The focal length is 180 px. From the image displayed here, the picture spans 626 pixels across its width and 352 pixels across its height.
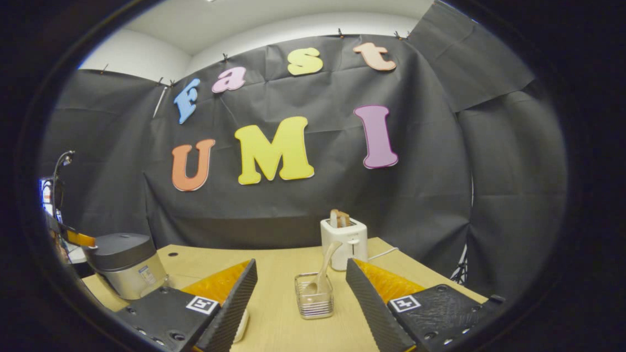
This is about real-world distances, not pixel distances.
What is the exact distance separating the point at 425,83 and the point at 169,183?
1493 millimetres

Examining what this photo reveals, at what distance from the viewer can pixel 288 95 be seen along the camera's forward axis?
0.806 metres

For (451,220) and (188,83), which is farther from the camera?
(188,83)

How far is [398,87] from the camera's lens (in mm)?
698

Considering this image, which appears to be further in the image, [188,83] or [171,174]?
[188,83]

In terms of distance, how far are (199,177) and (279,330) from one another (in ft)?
2.782

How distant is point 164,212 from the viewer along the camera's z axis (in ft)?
2.631

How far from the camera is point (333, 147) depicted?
0.739 meters

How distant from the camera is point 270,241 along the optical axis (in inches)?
29.17

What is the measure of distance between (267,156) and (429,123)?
0.747 meters

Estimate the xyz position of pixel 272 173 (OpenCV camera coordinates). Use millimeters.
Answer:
(-169, -14, 761)

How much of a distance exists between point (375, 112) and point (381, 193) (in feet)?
1.267

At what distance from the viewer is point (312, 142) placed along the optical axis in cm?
75.4

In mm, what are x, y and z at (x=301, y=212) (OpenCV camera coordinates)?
(-45, 168, 733)

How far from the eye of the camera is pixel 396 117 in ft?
2.297

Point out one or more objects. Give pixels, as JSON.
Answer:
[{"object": "bench", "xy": [289, 334]}, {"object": "toaster", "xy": [345, 240]}, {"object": "wire chopstick holder", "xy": [314, 300]}]

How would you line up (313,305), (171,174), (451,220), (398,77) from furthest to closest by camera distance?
1. (171,174)
2. (398,77)
3. (451,220)
4. (313,305)

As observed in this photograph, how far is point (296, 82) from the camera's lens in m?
0.810
